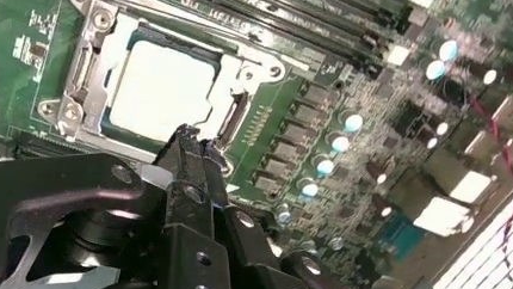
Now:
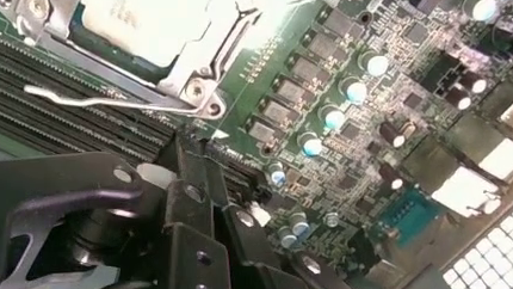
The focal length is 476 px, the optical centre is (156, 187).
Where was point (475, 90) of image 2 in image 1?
[439, 132]
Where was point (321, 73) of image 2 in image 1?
[309, 131]
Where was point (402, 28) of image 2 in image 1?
[371, 88]
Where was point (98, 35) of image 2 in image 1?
[123, 128]
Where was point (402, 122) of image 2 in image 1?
[384, 160]
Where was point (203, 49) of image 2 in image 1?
[209, 127]
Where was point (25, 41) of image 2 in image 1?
[66, 138]
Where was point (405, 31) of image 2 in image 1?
[374, 90]
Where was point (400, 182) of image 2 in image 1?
[389, 209]
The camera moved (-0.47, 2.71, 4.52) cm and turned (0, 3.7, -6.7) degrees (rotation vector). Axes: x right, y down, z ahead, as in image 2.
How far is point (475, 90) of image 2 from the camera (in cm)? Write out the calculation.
In image 1: (439, 132)
Lens distortion: small
With the camera's turn undone = (439, 132) rotated by (0, -3.7, 6.7) degrees = (403, 164)
Shift in y = 164 - 90 = 74 px
Pixels from centre = 164 - 187 = -23 px
Depth = (focal length * move down - pixels from centre * move ahead) / shift = (476 * 2.71 - (-23) * 4.52) / 74 = (1289.96 - (-103.96)) / 74 = 1393.92 / 74 = 18.8 cm
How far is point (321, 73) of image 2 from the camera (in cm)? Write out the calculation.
In image 1: (309, 131)
Lens distortion: small
With the camera's turn undone = (309, 131) rotated by (0, -3.7, 6.7) degrees = (281, 148)
Shift in y = 148 - 73 = 75 px
Pixels from centre = 148 - 187 = -39 px
Depth = (focal length * move down - pixels from centre * move ahead) / shift = (476 * 2.71 - (-39) * 4.52) / 75 = (1289.96 - (-176.28)) / 75 = 1466.24 / 75 = 19.5 cm
